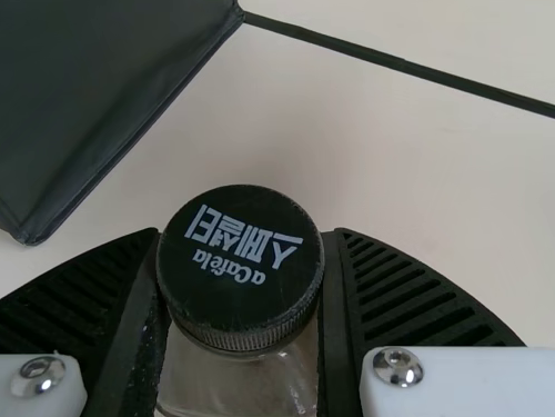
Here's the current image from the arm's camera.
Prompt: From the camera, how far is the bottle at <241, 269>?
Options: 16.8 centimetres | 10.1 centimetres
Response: 10.1 centimetres

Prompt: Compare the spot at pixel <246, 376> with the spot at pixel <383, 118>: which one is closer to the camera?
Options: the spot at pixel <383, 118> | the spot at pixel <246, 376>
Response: the spot at pixel <246, 376>

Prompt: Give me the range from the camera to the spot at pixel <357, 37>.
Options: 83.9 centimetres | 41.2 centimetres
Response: 41.2 centimetres

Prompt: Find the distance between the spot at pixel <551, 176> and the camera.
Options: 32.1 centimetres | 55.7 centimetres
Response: 32.1 centimetres

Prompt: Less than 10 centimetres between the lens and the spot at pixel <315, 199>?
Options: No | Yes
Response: No

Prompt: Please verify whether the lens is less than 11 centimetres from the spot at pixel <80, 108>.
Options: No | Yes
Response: No

